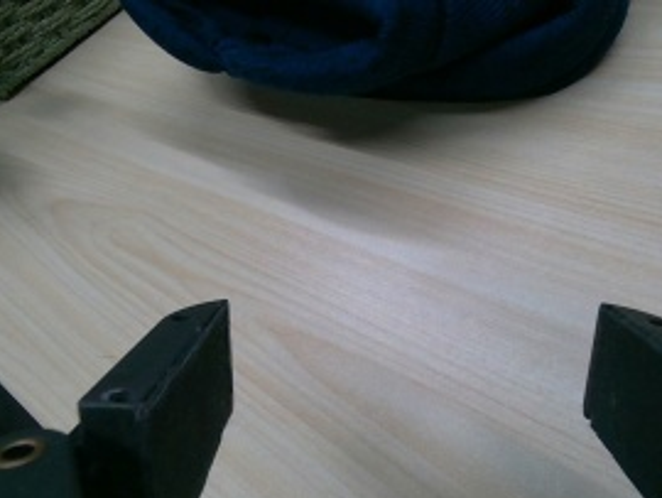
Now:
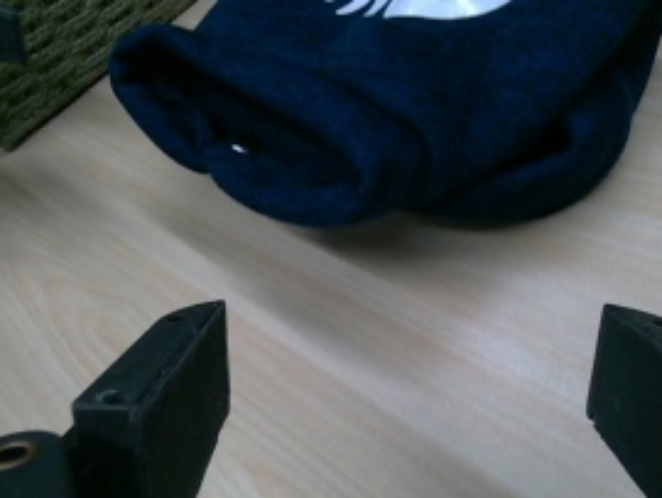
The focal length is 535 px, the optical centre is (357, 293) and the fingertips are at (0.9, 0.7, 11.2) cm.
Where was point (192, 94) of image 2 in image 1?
[199, 4]
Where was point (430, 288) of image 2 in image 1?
[444, 163]
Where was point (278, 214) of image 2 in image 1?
[297, 83]
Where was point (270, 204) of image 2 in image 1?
[289, 70]
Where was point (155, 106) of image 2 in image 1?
[164, 11]
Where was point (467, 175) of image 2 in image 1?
[478, 36]
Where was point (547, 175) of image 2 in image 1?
[555, 35]
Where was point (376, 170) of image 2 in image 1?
[396, 13]
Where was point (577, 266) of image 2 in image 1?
[586, 130]
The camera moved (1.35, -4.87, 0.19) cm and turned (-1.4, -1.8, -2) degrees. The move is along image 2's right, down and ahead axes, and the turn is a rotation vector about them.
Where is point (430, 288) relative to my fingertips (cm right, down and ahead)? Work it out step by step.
In image 1: (444, 163)
Lens distortion: small
Corrected for the turn = (444, 163) rotated by (1.4, 1.8, 2) degrees = (467, 152)
Shift in y = 152 - 288 = -136 px
Pixels from centre = 152 - 293 = -141 px
Depth = (focal length * move down - pixels from centre * move ahead) / shift = (535 * (-4.87) - (-141) * 0.19) / (-136) = (-2605.45 - (-26.79)) / (-136) = -2578.66 / (-136) = 19.0 cm
Right of the camera = (x - centre x) * depth / focal length = (430 - 357) * 19.0 / 535 = 2.6 cm
Down from the camera = (y - centre y) * depth / focal length = (288 - 293) * 19.0 / 535 = -0.2 cm
From the fingertips = (right, down, depth) - fingertips = (2.6, -0.2, 19.0) - (0.9, 0.7, 11.2) = (1.7, -0.9, 7.8) cm
Would the fingertips close on that exact spot? no
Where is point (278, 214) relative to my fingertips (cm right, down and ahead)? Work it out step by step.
In image 1: (297, 83)
Lens distortion: small
Corrected for the turn = (297, 83) rotated by (1.4, 1.8, 2) degrees = (321, 67)
Shift in y = 67 - 214 = -147 px
Pixels from centre = 67 - 293 = -226 px
Depth = (focal length * move down - pixels from centre * move ahead) / shift = (535 * (-4.87) - (-226) * 0.19) / (-147) = (-2605.45 - (-42.94)) / (-147) = -2562.51 / (-147) = 17.4 cm
Right of the camera = (x - centre x) * depth / focal length = (278 - 357) * 17.4 / 535 = -2.6 cm
Down from the camera = (y - centre y) * depth / focal length = (214 - 293) * 17.4 / 535 = -2.6 cm
From the fingertips = (right, down, depth) - fingertips = (-2.6, -2.6, 17.4) - (0.9, 0.7, 11.2) = (-3.5, -3.3, 6.2) cm
Would the fingertips close on that exact spot? no
